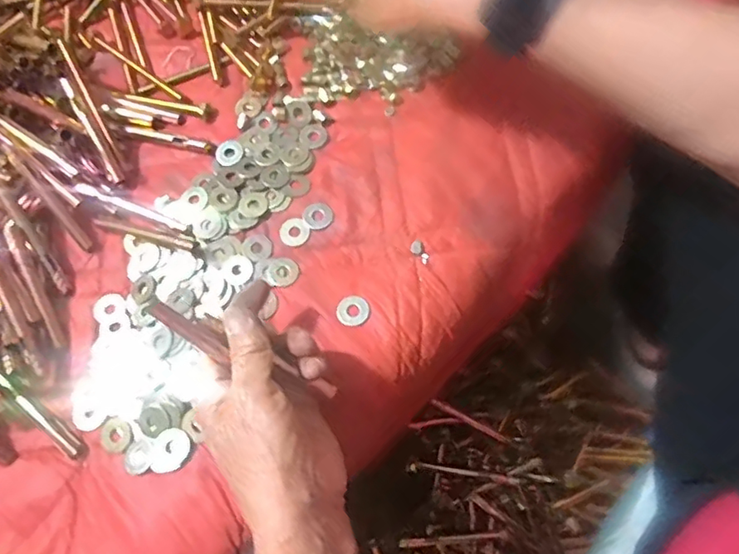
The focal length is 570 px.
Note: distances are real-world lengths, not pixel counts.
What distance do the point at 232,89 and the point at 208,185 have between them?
93mm

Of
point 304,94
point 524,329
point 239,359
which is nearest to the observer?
point 239,359

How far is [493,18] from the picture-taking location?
1.001 ft

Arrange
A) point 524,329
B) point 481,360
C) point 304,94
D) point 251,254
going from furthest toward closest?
point 524,329
point 481,360
point 304,94
point 251,254

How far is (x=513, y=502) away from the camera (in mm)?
574

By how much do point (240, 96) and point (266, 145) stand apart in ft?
0.178

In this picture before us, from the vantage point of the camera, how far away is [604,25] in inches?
11.47

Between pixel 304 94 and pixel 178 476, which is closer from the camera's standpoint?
pixel 178 476

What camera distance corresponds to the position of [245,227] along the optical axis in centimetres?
42.0

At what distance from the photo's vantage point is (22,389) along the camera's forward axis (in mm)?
373

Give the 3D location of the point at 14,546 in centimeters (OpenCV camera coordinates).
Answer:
(-21.2, 16.1, 34.2)

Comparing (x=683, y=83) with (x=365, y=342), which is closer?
(x=683, y=83)

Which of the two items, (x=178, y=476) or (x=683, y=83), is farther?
(x=178, y=476)

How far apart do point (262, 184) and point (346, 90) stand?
0.105 meters

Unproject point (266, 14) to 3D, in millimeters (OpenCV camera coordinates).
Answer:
(-85, -217, 472)

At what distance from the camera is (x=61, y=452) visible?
1.199 ft

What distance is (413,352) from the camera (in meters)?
0.383

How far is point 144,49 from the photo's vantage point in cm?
48.9

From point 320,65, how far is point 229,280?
0.638 ft

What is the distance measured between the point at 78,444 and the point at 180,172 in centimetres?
20.7

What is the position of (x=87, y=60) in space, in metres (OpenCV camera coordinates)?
(-0.243, -0.187, 0.492)

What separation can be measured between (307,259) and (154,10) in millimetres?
285

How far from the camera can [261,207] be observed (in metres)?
0.424
